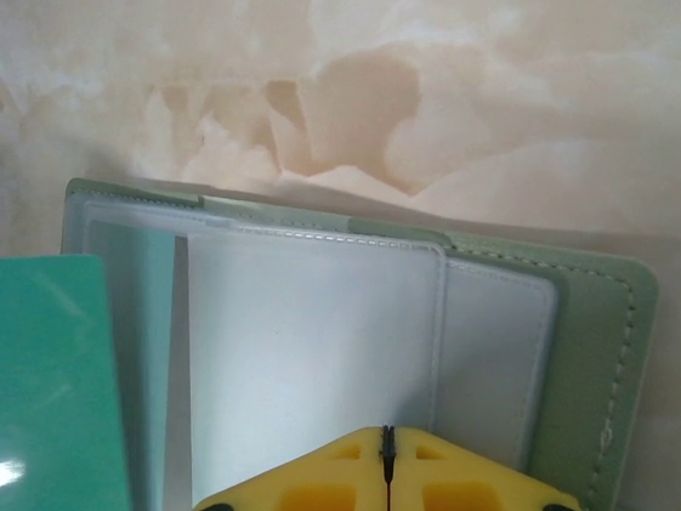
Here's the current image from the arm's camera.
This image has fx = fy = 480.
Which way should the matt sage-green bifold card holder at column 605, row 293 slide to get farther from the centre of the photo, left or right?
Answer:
right
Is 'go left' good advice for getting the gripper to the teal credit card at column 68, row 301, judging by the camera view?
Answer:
yes
